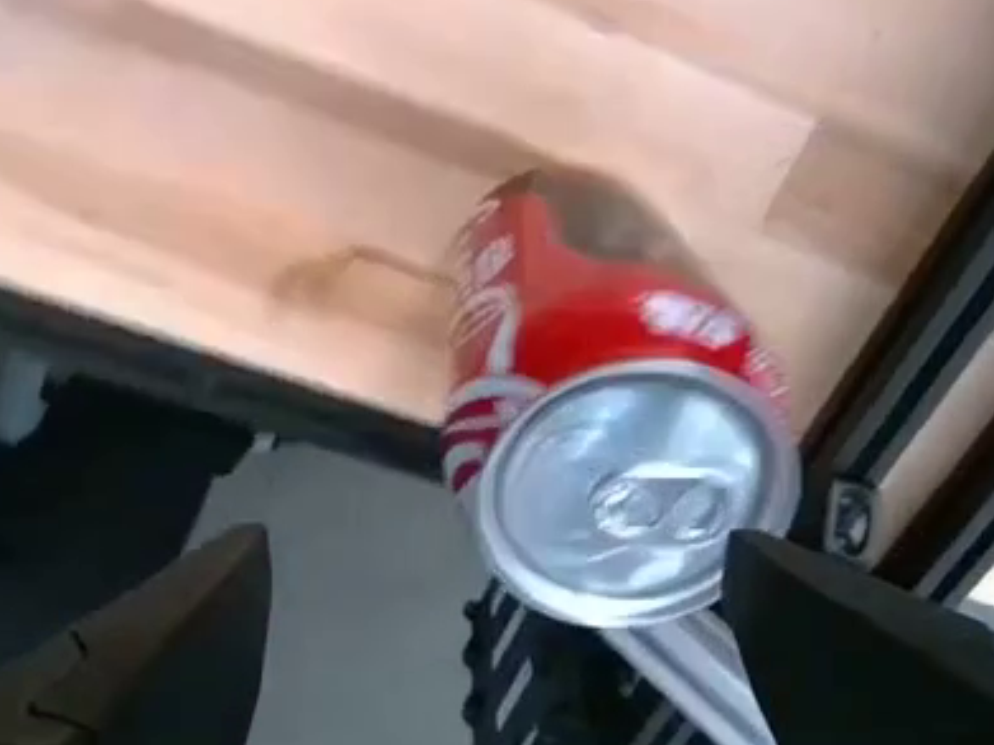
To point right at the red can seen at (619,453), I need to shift 1.9 centimetres right and 0.2 centimetres up.
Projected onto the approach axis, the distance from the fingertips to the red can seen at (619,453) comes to 3.1 centimetres.
